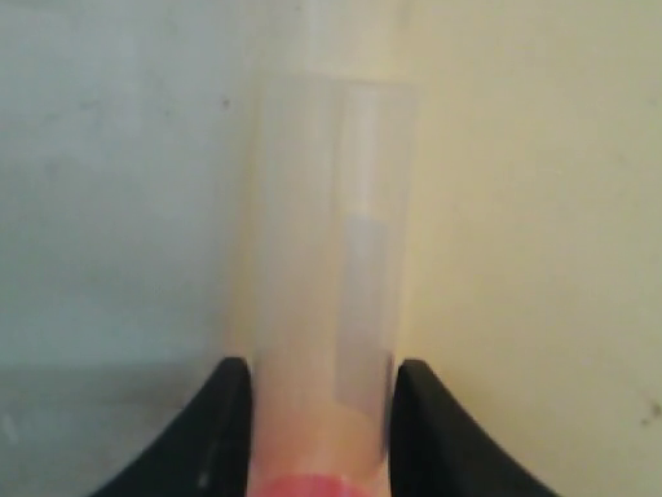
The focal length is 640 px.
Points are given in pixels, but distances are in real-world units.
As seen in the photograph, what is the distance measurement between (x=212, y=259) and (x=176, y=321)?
0.014m

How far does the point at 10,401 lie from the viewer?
108 mm

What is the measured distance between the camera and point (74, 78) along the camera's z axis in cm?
9.7

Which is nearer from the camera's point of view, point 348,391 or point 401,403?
point 401,403

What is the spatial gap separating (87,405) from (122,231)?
0.033 m

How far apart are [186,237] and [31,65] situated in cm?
3.6

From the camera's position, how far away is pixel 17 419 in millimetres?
109

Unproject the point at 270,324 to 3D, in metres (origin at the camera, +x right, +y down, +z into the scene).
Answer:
(-0.011, 0.014, 0.121)

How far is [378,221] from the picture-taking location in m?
0.121

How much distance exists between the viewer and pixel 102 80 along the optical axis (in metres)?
0.099

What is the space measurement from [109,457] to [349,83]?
0.271ft

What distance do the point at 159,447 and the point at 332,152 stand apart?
59 millimetres

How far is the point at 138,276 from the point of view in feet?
0.367

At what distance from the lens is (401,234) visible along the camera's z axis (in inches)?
4.76

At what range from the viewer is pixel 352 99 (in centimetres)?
11.5

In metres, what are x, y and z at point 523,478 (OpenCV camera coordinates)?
(0.024, 0.029, 0.081)

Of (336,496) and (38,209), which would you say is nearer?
(38,209)

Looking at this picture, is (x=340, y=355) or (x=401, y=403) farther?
(x=340, y=355)

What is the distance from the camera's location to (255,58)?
0.105 meters

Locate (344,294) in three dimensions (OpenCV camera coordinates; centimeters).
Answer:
(0.3, 0.9, 12.2)
